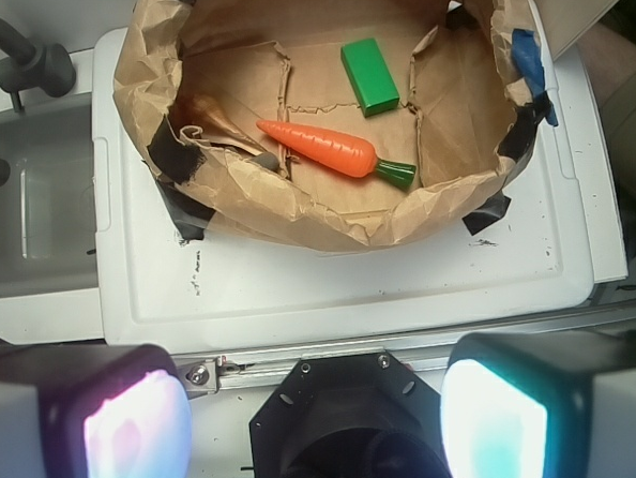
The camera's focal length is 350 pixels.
> Guess how far the green block at pixel (367, 75) is from the lens.
(A) 14.4cm (B) 28.9cm
(B) 28.9cm
> what depth is point (313, 193) at
(A) 10.1cm (B) 29.1cm (C) 17.1cm
(B) 29.1cm
> What's the camera depth reading for the carrot at pixel (331, 150)?
(A) 27.3cm (B) 92.2cm (C) 50.2cm (D) 14.8cm
(A) 27.3cm
> Would you say the sink at pixel (31, 215) sits under 20cm away from the camera?
(A) Yes (B) No
(B) No
